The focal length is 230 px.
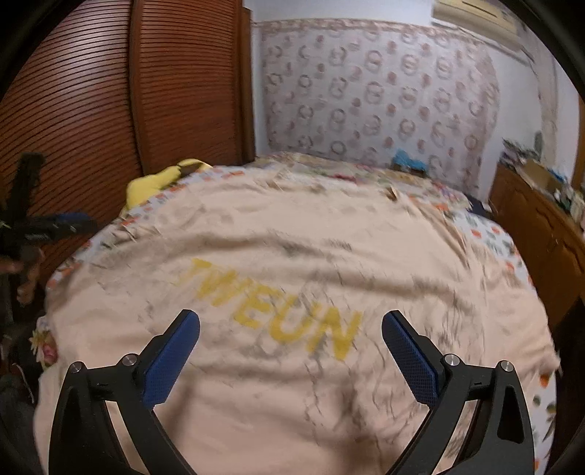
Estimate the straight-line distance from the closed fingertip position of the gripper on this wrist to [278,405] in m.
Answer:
0.09

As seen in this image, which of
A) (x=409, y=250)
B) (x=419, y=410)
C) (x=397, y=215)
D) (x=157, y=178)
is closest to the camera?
(x=419, y=410)

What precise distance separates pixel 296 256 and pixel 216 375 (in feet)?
0.53

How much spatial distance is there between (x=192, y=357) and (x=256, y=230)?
19.6cm

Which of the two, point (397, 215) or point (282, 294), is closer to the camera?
point (282, 294)

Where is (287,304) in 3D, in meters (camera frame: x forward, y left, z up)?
(0.221, 0.005, -0.055)

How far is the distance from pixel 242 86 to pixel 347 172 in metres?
0.86

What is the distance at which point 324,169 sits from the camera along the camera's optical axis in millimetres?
1299

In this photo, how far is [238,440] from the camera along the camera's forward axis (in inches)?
4.71

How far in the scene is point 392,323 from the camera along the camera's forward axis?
4.11 inches

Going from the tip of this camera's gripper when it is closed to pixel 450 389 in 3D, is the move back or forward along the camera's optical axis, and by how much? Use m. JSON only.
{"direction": "back", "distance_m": 0.079}

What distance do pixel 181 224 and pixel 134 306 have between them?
0.523 ft

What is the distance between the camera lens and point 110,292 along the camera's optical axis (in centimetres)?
22.7

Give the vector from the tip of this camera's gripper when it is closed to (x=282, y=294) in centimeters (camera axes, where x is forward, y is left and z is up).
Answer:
(10.2, 1.1, -1.0)

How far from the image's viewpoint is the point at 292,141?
2127mm

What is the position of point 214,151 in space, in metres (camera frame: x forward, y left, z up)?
(1.160, 0.450, 0.565)

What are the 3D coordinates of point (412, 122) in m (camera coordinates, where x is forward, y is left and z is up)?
(1.523, -1.035, 1.100)

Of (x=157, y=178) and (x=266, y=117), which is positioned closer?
(x=157, y=178)

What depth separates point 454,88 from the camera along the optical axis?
1.14 metres

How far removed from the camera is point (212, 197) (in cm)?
39.9

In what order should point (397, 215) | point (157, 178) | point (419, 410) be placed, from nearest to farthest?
1. point (419, 410)
2. point (397, 215)
3. point (157, 178)

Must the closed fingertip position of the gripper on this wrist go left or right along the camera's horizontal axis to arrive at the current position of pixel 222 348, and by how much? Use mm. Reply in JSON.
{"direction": "left", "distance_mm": 64}

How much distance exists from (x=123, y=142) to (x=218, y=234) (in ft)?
2.61

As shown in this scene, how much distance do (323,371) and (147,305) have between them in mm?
204

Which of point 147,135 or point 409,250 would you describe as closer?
point 409,250

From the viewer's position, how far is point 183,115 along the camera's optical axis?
869mm

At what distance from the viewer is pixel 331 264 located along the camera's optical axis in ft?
0.85
